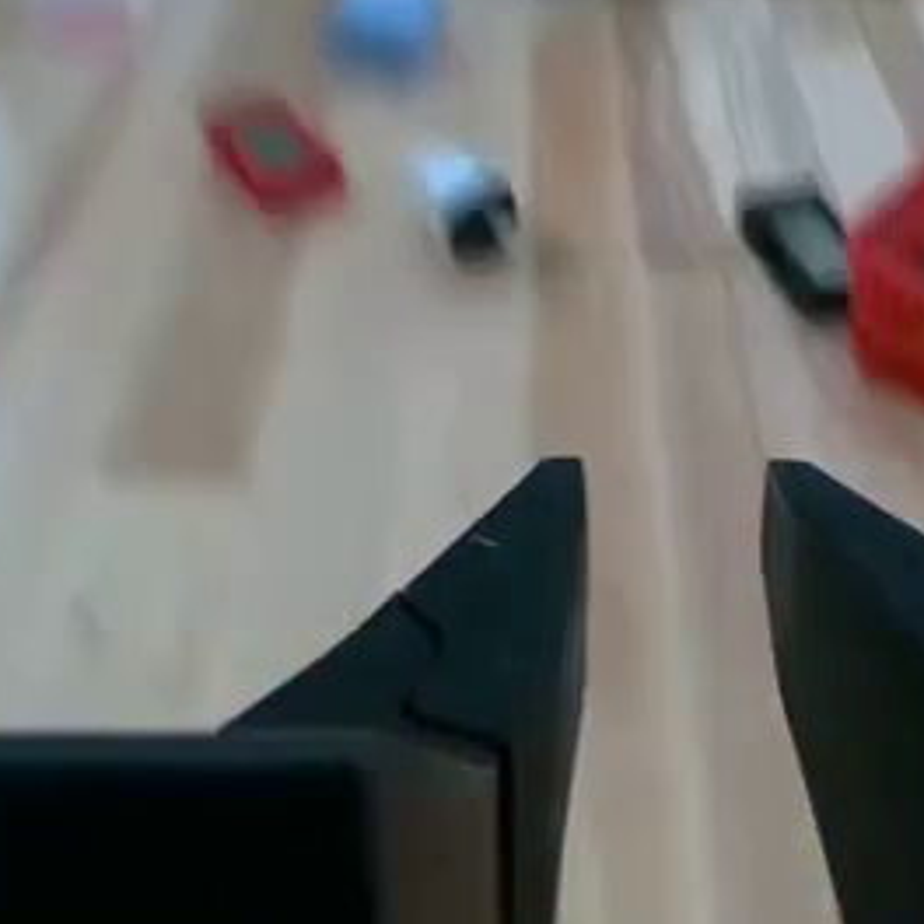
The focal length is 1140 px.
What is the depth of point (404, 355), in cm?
39.5
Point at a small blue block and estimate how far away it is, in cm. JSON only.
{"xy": [383, 29], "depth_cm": 52.1}
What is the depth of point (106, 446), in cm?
35.4
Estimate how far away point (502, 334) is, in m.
0.407
